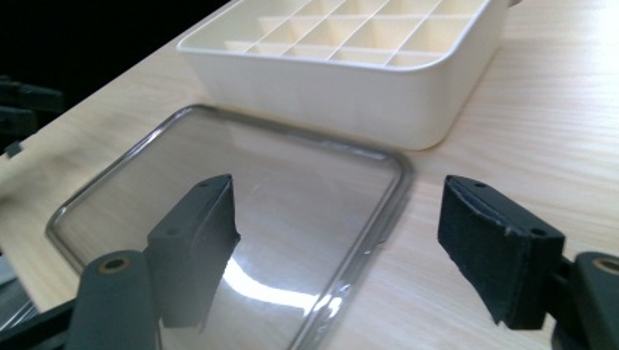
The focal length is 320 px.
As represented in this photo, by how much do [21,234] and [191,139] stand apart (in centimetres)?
19.1

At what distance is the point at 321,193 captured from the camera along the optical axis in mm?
241

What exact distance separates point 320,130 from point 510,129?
0.494ft

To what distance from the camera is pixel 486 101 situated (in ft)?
0.853

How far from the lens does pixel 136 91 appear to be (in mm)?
492

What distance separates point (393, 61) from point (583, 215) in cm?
16.4

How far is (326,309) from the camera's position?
18.0cm

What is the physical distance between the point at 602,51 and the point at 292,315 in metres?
0.323

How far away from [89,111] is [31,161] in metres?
0.108

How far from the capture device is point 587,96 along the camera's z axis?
0.234m

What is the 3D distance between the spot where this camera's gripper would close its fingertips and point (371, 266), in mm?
96

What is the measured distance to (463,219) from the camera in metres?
0.084

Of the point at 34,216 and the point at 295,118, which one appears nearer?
the point at 295,118

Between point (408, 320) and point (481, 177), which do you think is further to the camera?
point (481, 177)

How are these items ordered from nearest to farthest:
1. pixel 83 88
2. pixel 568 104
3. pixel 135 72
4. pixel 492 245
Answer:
pixel 492 245
pixel 568 104
pixel 135 72
pixel 83 88

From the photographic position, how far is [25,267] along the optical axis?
0.912ft

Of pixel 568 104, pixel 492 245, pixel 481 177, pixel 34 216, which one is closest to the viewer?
pixel 492 245

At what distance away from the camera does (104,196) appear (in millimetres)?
321

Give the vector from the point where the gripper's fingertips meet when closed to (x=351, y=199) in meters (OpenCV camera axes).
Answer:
(0.021, 0.011, 0.116)

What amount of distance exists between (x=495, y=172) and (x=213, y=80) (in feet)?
0.908

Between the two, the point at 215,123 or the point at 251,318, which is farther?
the point at 215,123

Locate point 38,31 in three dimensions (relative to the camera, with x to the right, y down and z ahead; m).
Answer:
(-0.486, -0.258, 0.568)

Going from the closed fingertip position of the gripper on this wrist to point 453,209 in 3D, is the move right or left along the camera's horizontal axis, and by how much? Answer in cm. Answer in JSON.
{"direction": "right", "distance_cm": 3.2}

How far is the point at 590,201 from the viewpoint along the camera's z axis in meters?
0.180

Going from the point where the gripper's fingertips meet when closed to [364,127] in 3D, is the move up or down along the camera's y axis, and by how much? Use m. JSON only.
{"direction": "up", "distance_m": 0.044}

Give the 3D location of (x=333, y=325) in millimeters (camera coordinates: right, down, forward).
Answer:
(13, 83, 173)

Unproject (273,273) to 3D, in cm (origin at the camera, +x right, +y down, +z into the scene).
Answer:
(-2.3, 6.4, 20.5)
